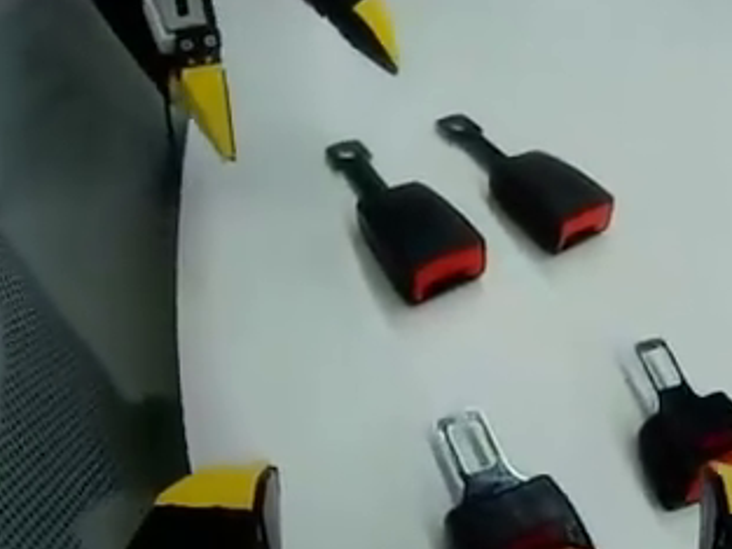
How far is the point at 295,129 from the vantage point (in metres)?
0.402

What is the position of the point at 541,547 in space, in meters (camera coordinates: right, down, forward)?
(0.061, 0.103, 0.157)

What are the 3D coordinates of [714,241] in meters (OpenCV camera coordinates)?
(0.252, -0.024, 0.298)

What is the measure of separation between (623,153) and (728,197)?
0.335ft

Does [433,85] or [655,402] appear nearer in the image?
[655,402]

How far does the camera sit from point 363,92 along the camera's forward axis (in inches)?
17.30

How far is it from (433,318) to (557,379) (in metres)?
0.074

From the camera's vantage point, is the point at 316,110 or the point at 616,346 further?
the point at 316,110

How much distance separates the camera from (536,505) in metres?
0.171

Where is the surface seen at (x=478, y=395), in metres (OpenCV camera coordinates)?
(0.054, 0.060, 0.234)

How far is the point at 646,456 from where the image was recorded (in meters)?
0.194

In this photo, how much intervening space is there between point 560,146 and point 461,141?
0.084 m

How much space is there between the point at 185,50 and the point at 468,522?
0.246m

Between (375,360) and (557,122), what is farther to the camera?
(557,122)

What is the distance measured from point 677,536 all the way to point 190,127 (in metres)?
0.464

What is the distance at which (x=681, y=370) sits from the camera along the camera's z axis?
0.757 feet

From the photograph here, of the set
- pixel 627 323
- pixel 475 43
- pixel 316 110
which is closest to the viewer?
pixel 627 323

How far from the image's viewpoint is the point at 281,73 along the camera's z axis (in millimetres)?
476

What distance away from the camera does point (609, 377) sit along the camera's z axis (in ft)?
0.769

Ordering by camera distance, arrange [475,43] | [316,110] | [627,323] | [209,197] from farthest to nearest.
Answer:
[475,43] → [316,110] → [209,197] → [627,323]

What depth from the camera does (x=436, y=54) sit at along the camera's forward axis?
48.6 cm

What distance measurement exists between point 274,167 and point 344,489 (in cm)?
24.6

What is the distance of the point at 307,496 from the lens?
20.5cm
